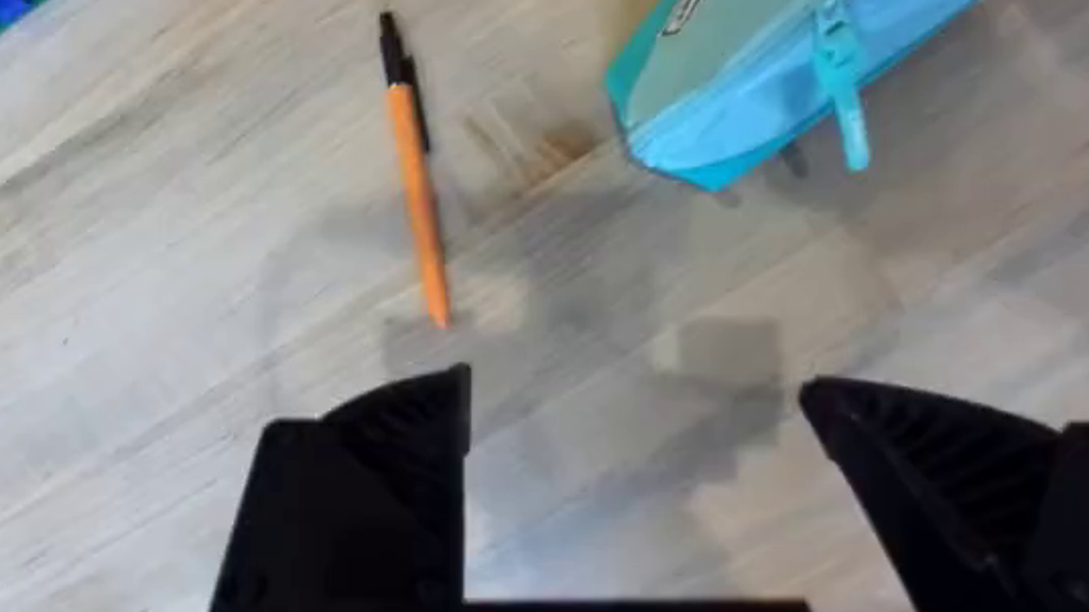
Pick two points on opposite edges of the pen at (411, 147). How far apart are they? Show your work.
Actual size: about 14.8 cm
Opposite edges: (386, 10), (444, 326)
Size in pixels = sqrt((444 - 386)^2 + (326 - 10)^2) = 321 px
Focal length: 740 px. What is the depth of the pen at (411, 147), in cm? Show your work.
Depth = focal length * actual size / size in pixels = 740 * 14.8 / 321 = 34.1 cm
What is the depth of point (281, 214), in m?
0.35
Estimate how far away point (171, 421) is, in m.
0.36
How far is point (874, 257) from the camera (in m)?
0.35
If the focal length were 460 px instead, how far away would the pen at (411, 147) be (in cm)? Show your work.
Depth = focal length * actual size / size in pixels = 460 * 14.8 / 321 = 21.2 cm
